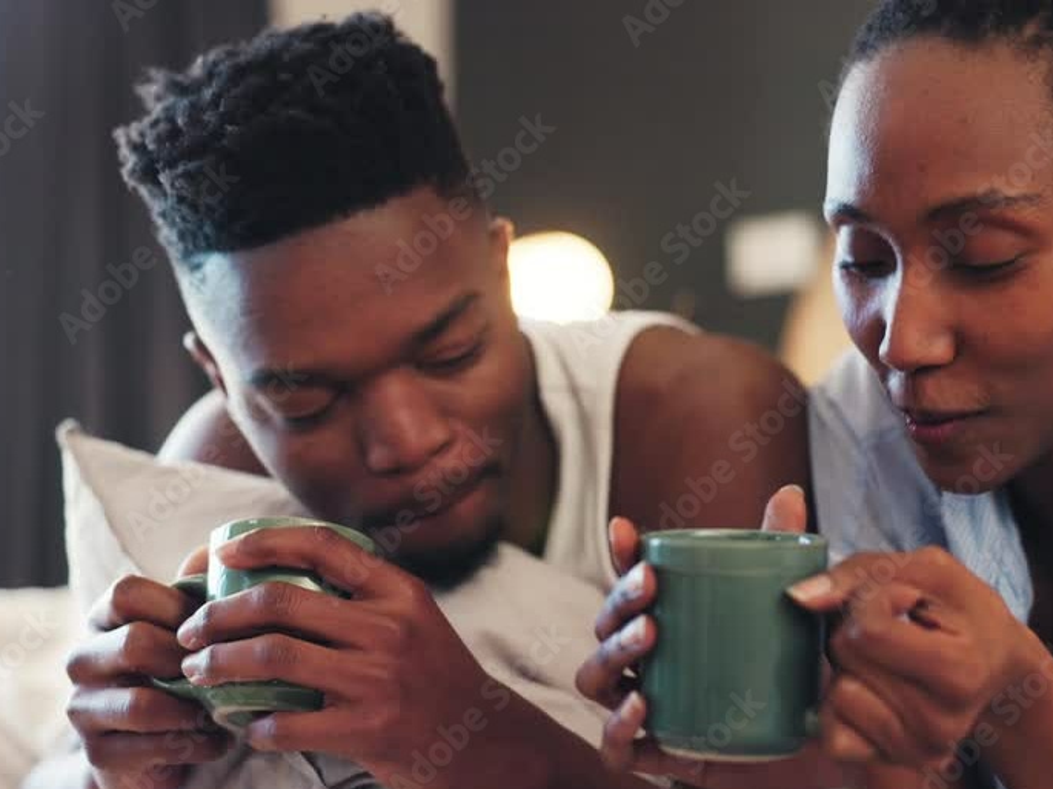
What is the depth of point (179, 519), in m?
1.358
